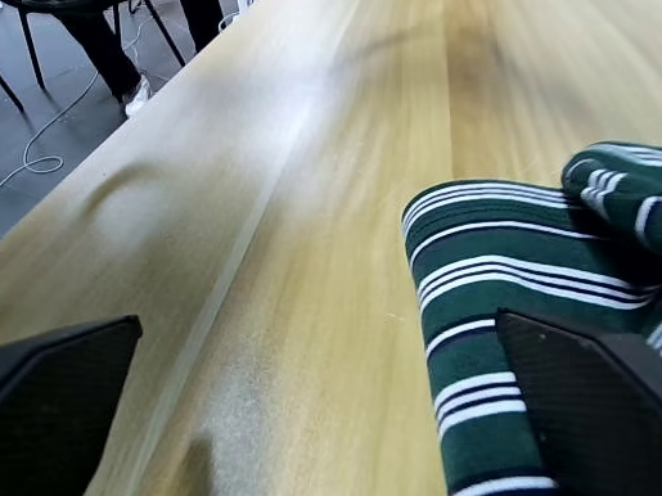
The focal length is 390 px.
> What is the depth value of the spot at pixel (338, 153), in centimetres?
19.6
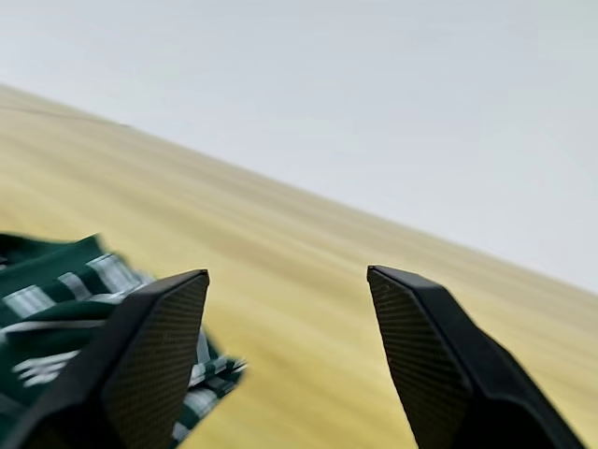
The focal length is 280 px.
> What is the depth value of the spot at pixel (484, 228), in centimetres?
57.8
